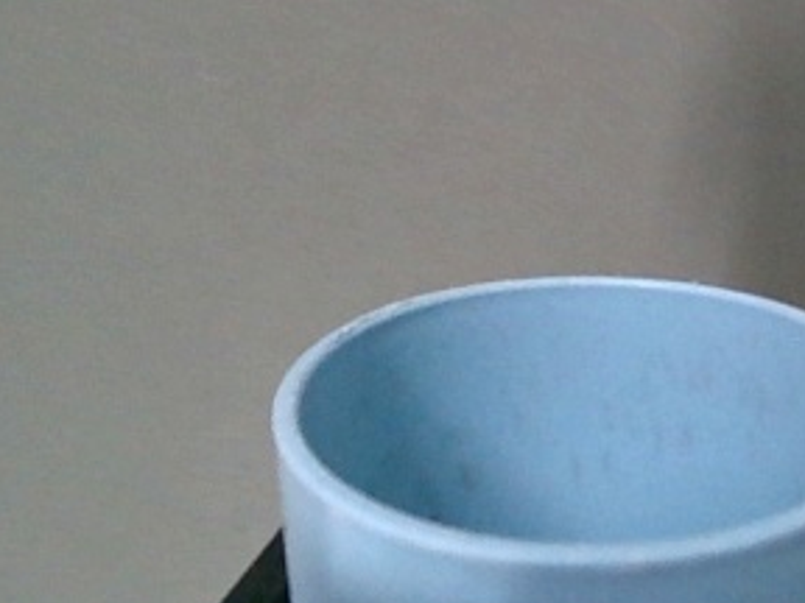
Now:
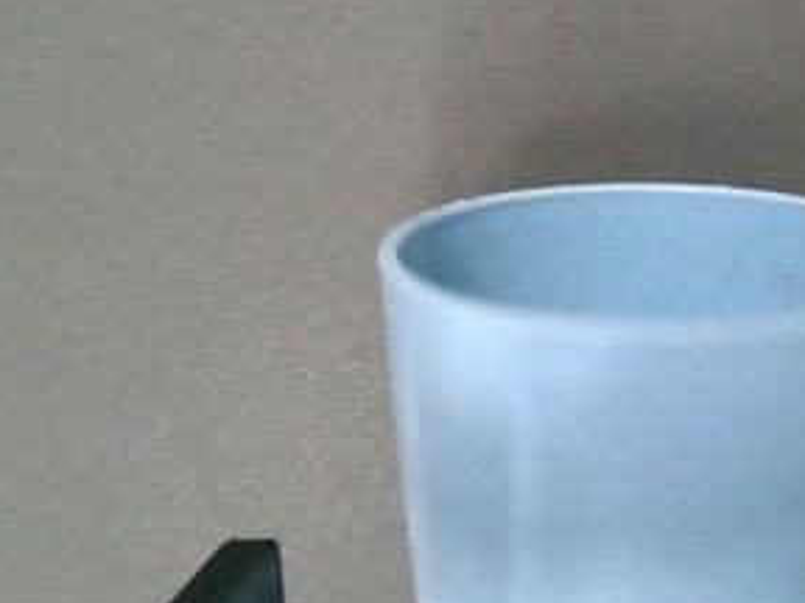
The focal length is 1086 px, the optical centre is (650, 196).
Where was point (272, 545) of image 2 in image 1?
on the gripper
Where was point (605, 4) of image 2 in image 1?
[728, 97]
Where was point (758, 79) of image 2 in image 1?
out of view
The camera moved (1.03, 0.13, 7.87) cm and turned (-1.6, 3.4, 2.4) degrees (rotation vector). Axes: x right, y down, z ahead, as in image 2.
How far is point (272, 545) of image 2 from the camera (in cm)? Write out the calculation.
In image 1: it moves with the camera, so can't triangulate
Depth by eye ≈ 14.8 cm
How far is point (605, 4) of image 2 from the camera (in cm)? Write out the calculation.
In image 1: (728, 97)
Lens distortion: small
Corrected for the turn = (728, 97) rotated by (1.6, -3.4, -2.4) degrees = (659, 65)
Parallax in y = 65 - 4 = 61 px
Pixels from centre = 65 - 196 = -131 px
Depth = (focal length · move down - pixels from centre · move ahead) / parallax = (1086 · 0.13 - (-131) · 7.87) / 61 = (141.18 - (-1030.97)) / 61 = 1172.15 / 61 = 19.2 cm
